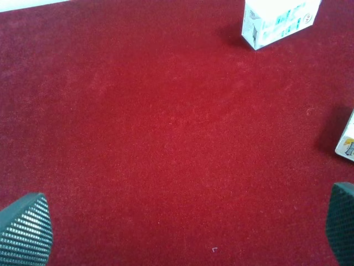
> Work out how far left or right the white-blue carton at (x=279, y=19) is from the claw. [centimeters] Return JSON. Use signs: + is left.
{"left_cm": -14}
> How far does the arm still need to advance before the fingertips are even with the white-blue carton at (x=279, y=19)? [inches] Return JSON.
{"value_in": 16}
